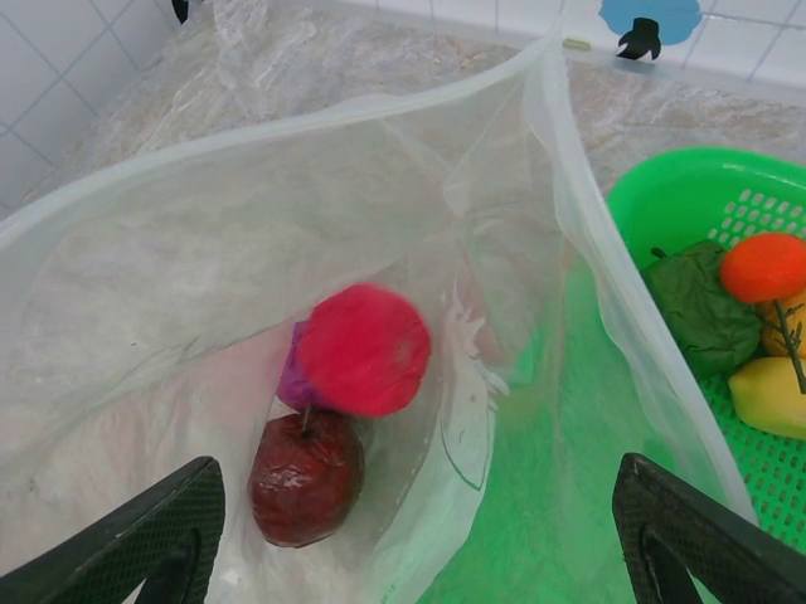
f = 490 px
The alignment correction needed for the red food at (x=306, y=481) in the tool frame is 6 cm left and 14 cm down.
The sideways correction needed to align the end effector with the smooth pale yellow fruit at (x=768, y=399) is 21 cm right.
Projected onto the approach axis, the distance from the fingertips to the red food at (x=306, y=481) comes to 13 cm.
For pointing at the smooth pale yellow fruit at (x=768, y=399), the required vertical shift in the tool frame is down.
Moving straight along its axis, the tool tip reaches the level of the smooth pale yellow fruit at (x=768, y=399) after 16 cm.
